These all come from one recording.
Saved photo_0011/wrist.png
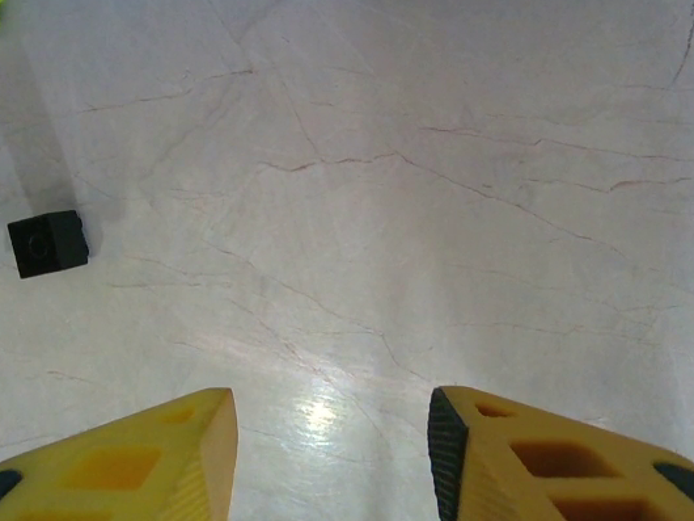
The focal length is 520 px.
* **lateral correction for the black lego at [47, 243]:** Left.
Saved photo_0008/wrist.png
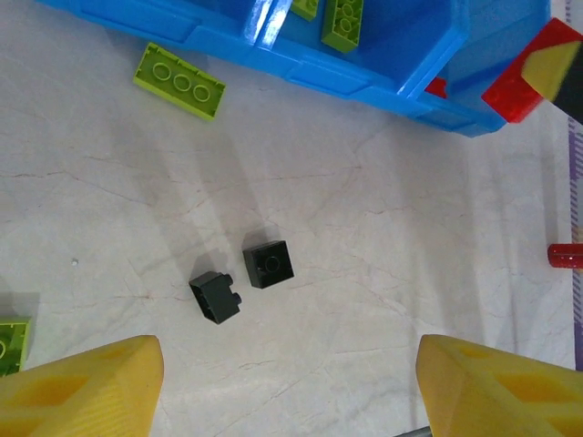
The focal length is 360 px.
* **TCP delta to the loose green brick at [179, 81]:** 8.2 centimeters left, 4.8 centimeters up and 22.3 centimeters forward.
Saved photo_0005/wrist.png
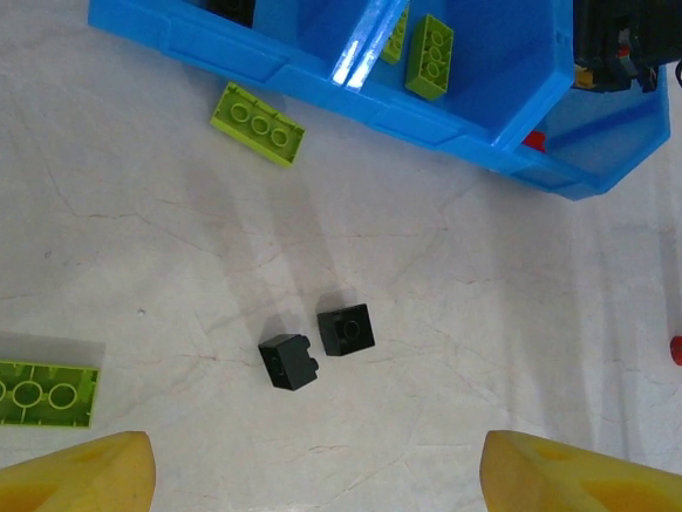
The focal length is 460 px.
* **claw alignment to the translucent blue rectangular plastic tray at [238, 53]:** 4.6 centimeters left and 7.6 centimeters up.
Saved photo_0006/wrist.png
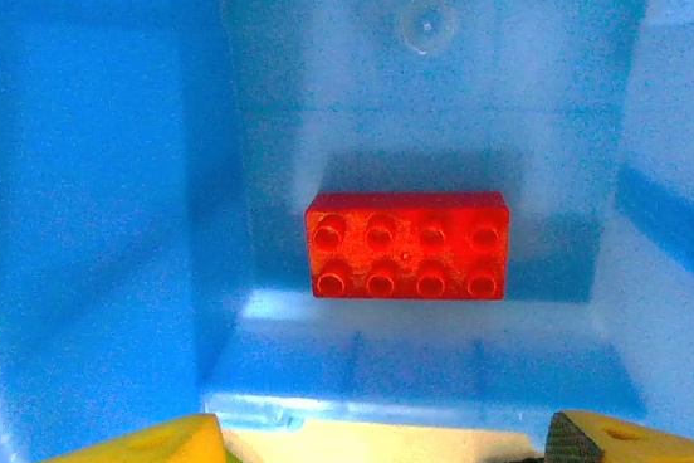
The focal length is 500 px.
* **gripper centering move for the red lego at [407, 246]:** 0.7 centimeters right and 0.5 centimeters up.
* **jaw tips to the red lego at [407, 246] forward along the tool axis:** 7.4 centimeters.
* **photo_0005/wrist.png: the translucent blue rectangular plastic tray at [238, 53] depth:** 27.9 centimeters.
